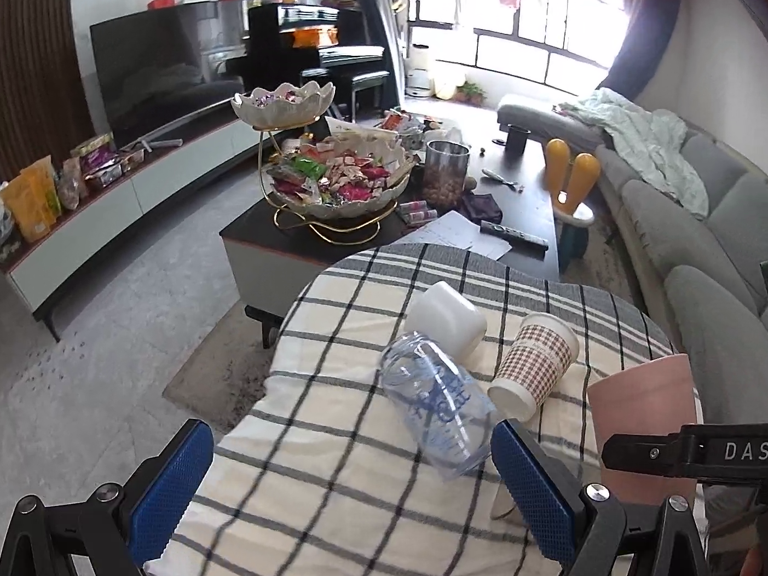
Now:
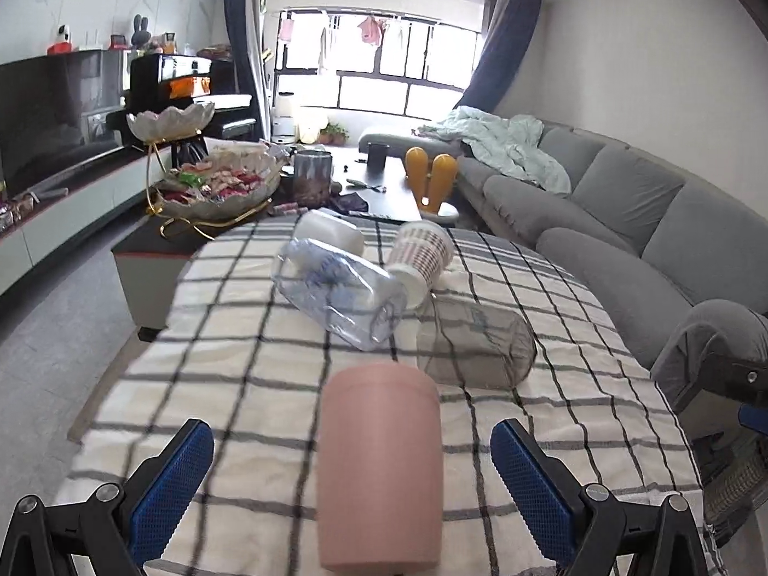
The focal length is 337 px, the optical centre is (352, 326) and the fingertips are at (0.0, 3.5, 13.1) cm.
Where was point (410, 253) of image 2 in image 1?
[526, 365]
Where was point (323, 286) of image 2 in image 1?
[424, 413]
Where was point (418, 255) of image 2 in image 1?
[533, 369]
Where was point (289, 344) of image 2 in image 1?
[382, 449]
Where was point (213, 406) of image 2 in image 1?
[296, 506]
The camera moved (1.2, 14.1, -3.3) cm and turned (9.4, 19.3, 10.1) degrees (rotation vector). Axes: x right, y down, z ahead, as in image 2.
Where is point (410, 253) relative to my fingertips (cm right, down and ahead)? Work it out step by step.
Match in image 1: (526, 365)
Lens distortion: significant, but it mostly cancels in the depth
With the camera's turn undone = (526, 365) rotated by (-9.4, -19.3, -10.1) degrees = (410, 396)
Parallax in y = 396 − 253 = 143 px
Pixels from centre = 396 − 326 = 70 px
Depth = (focal length × move down − pixels from centre × move ahead) ÷ parallax = (337 × 14.1 − 70 × (-3.3)) ÷ 143 = (4751.7 − (-231)) ÷ 143 = 4982.7 ÷ 143 = 34.8 cm
Right of the camera ≈ 6.2 cm
Down from the camera ≈ -7.8 cm
Offset = (right, down, depth) − fingertips = (6.2, -7.8, 34.8) − (0.0, 3.5, 13.1) = (6.2, -11.3, 21.7) cm
Is that point where the fingertips would close? no
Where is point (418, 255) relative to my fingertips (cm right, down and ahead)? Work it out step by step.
Match in image 1: (533, 369)
Lens distortion: significant, but it mostly cancels in the depth
With the camera's turn undone = (533, 369) rotated by (-9.4, -19.3, -10.1) degrees = (417, 398)
Parallax in y = 398 − 255 = 143 px
Pixels from centre = 398 − 326 = 72 px
Depth = (focal length × move down − pixels from centre × move ahead) ÷ parallax = (337 × 14.1 − 72 × (-3.3)) ÷ 143 = (4751.7 − (-237.6)) ÷ 143 = 4989.3 ÷ 143 = 34.9 cm
Right of the camera ≈ 7.1 cm
Down from the camera ≈ -7.6 cm
Offset = (right, down, depth) − fingertips = (7.1, -7.6, 34.9) − (0.0, 3.5, 13.1) = (7.1, -11.1, 21.8) cm
Is that point where the fingertips would close? no
